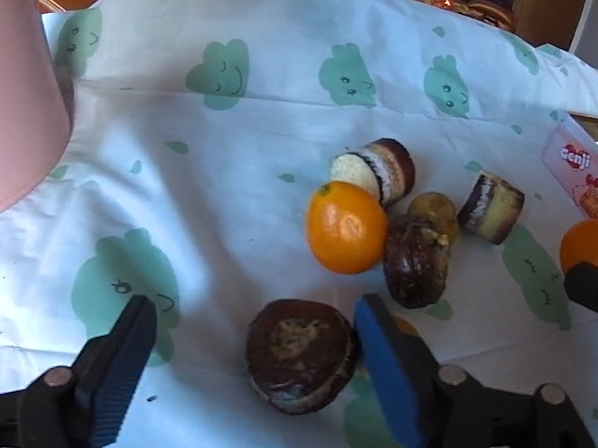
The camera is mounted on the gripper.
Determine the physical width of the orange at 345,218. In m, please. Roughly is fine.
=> 0.03
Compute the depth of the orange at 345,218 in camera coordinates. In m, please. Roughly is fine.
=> 0.14
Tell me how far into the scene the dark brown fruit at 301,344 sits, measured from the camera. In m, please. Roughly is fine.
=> 0.10
